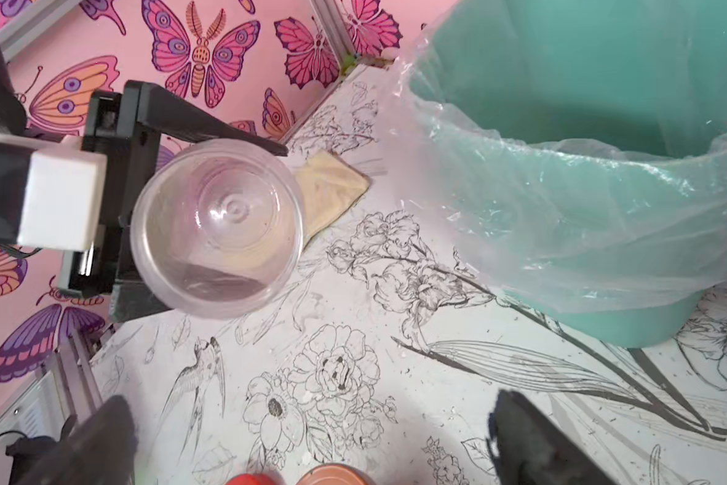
Along the direction of approach, how far does the empty jar lie ahead of the tips? Use cm. Just the number.
8.6
how much left or right till im lined up with the empty jar
Use cm. Just the number. Positive means right.
-3.9
